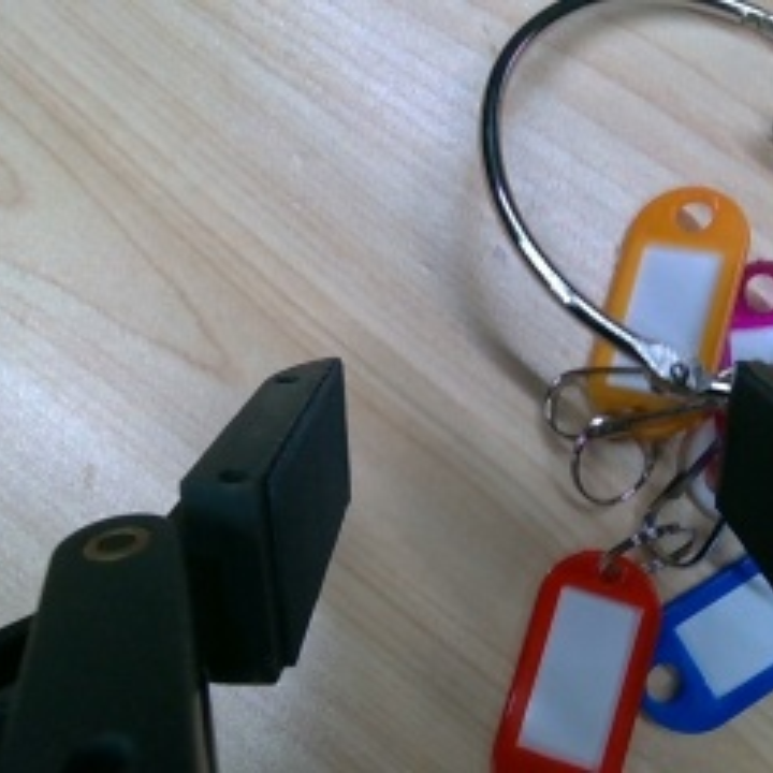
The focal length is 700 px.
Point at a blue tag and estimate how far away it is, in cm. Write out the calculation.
Pixel: (732, 652)
Opposite edges: (674, 599), (745, 707)
Size in pixels = sqrt((745 - 674)^2 + (707 - 599)^2) = 129 px
Real size ≈ 2.2 cm
Depth = focal length * real size / size in pixels = 700 * 2.2 / 129 = 11.9 cm
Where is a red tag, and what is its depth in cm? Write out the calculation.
Pixel: (578, 687)
Opposite edges: (522, 654), (644, 687)
Size in pixels = sqrt((644 - 522)^2 + (687 - 654)^2) = 126 px
Real size ≈ 2.1 cm
Depth = focal length * real size / size in pixels = 700 * 2.1 / 126 = 11.7 cm
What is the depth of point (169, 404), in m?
0.12
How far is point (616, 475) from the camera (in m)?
0.13
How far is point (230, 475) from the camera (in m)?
0.07
